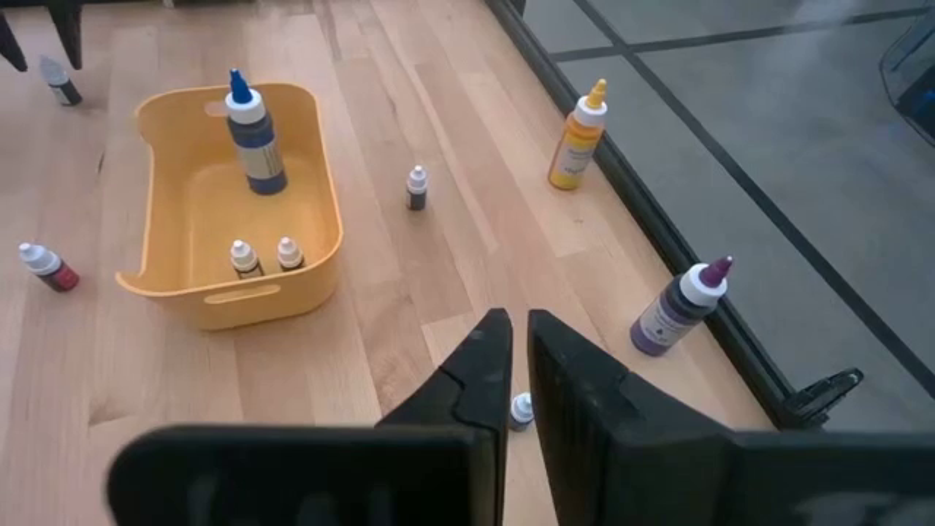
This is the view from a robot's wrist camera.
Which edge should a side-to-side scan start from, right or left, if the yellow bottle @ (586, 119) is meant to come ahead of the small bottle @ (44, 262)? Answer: right
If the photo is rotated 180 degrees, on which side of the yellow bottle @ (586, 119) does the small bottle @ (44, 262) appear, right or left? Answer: right
